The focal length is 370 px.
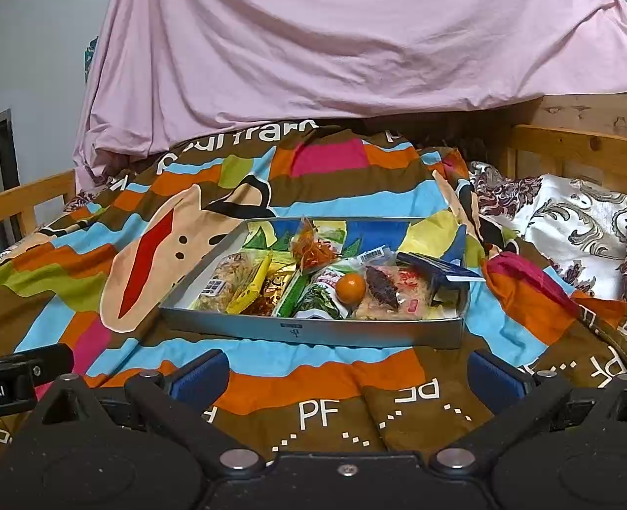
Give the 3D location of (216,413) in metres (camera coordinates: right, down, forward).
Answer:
(-0.078, 0.122, 0.262)

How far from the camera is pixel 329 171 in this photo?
2.191 feet

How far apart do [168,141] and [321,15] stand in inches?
19.48

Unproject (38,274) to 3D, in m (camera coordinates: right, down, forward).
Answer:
(-0.397, 0.024, 0.421)

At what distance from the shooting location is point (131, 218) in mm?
597

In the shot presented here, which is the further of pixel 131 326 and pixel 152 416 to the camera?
pixel 131 326

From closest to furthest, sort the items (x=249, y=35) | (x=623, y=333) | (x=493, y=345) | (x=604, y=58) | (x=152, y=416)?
(x=152, y=416) → (x=623, y=333) → (x=493, y=345) → (x=604, y=58) → (x=249, y=35)

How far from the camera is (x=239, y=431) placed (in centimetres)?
24.4

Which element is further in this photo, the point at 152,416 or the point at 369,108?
the point at 369,108

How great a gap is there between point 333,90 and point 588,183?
543mm

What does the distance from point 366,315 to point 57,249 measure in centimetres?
51.0

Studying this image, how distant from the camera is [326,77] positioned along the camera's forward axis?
74.8cm

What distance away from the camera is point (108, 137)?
0.82m

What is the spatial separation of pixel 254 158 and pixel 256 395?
52.5 centimetres

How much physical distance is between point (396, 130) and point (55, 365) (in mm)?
817

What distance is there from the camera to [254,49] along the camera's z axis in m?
0.81

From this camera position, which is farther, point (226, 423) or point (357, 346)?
point (357, 346)

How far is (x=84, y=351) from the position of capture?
1.144 feet

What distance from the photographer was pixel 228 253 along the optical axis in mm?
559

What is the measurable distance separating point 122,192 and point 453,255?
64.0 cm

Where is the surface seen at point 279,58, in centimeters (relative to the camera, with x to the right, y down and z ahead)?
(-8.9, -46.4, 78.5)

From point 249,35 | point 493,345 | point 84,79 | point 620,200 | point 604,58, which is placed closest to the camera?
point 493,345

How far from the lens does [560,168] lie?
54.0 cm
